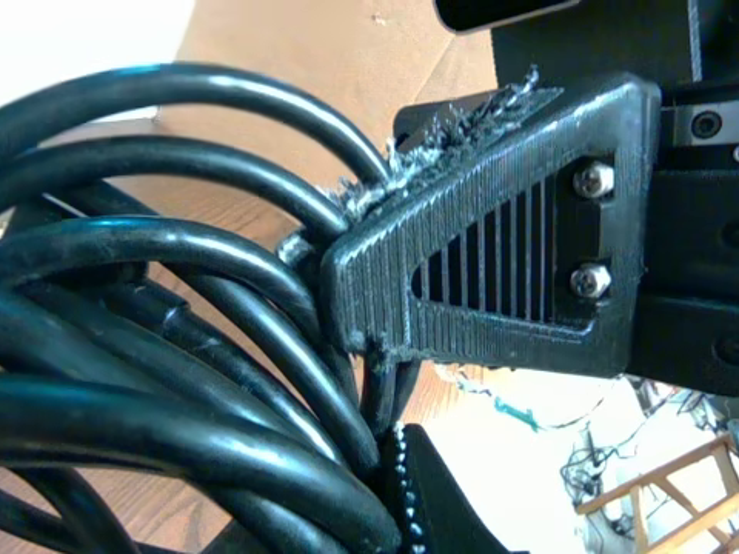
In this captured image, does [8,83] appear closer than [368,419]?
No

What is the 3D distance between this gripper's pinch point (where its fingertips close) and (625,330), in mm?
65

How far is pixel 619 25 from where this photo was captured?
0.395 feet

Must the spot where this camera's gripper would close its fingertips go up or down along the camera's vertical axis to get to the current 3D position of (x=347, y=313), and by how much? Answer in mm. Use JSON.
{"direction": "up", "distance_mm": 28}

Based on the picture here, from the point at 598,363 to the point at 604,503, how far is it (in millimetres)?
2408

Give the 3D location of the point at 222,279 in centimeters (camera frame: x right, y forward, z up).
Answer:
(-2.2, 7.4, 0.0)

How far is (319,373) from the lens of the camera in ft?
0.26

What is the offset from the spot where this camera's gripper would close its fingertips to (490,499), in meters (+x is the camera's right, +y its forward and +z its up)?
(0.445, 1.741, -0.783)

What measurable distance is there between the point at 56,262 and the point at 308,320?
36mm

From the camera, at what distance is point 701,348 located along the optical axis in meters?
0.11

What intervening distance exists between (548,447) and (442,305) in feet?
8.21

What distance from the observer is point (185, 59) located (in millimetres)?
881

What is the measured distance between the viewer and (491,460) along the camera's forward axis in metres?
2.01

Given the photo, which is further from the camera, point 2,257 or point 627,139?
point 627,139

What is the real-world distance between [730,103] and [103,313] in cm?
12.2

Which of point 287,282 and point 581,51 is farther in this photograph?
point 581,51

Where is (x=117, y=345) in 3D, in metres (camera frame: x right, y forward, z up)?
(-0.033, 0.064, -0.009)

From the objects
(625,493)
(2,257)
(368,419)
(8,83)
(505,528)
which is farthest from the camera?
(625,493)

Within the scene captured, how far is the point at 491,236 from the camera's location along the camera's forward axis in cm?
8.9

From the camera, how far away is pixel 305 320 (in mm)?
79

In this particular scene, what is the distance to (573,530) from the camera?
197.6 centimetres

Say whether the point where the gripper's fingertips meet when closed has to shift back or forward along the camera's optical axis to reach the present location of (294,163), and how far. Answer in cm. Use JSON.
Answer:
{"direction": "forward", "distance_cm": 79.3}

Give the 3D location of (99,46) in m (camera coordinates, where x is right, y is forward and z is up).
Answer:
(-0.399, 0.724, 0.340)

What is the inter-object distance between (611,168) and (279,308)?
0.07 meters

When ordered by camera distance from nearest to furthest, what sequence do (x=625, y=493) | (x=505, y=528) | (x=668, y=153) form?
(x=668, y=153)
(x=505, y=528)
(x=625, y=493)

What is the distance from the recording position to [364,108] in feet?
2.68

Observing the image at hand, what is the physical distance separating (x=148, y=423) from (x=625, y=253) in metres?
0.10
